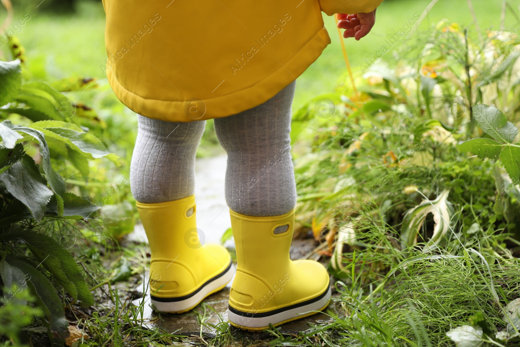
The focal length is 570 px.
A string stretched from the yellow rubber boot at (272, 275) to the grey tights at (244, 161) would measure 18 centimetres.
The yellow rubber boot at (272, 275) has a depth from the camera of 83 centimetres.
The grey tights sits 78 centimetres from the camera.
